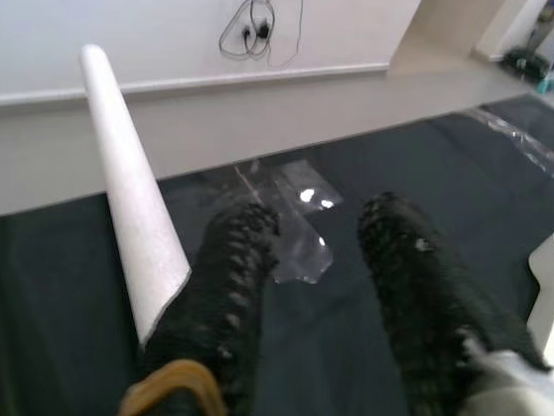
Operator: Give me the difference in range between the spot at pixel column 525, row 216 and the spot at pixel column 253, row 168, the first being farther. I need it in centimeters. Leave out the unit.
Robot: 8.7
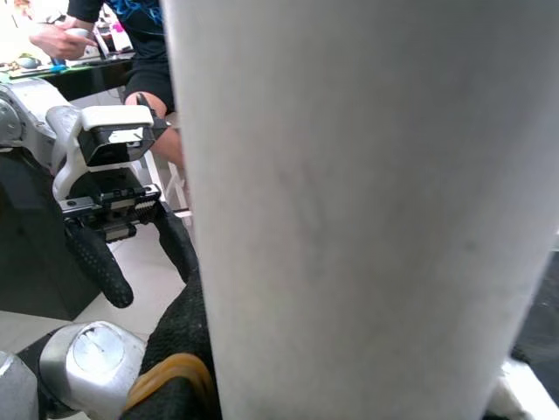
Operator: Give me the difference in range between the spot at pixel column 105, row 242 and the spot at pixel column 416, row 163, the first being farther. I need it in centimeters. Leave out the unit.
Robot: 21.8
